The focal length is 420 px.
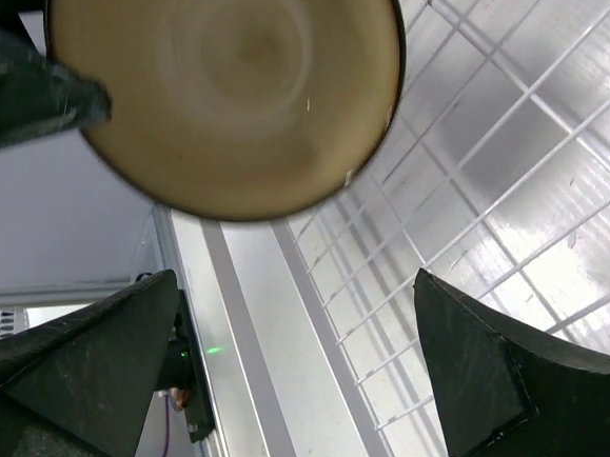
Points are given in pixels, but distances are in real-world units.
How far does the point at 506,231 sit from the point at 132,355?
18.6 centimetres

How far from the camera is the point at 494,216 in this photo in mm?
220

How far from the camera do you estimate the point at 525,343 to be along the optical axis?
8.1cm

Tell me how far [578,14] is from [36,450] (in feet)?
0.82

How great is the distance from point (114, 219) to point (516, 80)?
68.0 centimetres

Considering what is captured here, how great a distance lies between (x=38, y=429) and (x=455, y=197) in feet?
0.73

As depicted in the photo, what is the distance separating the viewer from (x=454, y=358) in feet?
0.35

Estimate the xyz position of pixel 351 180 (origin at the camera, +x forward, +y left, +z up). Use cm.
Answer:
(18.3, -2.0, 2.1)

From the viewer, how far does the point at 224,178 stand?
0.619ft

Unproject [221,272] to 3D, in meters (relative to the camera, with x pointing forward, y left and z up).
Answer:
(0.265, 0.053, -0.028)

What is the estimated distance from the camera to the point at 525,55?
20.8cm

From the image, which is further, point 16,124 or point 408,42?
point 408,42

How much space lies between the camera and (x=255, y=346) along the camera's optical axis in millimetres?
241

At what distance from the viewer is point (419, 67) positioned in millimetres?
264

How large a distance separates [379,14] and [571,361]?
0.14 m

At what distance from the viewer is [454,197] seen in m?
0.24

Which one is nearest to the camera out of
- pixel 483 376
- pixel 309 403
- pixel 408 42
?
pixel 483 376

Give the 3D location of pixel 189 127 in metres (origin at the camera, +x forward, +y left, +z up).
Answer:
(0.184, 0.051, 0.045)

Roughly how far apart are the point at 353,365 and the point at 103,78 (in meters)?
0.25

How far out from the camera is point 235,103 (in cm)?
18.8

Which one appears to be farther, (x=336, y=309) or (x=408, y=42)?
(x=336, y=309)

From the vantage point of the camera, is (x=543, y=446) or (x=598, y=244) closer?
(x=543, y=446)

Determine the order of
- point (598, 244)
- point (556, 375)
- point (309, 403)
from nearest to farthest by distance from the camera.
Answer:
point (556, 375) < point (598, 244) < point (309, 403)
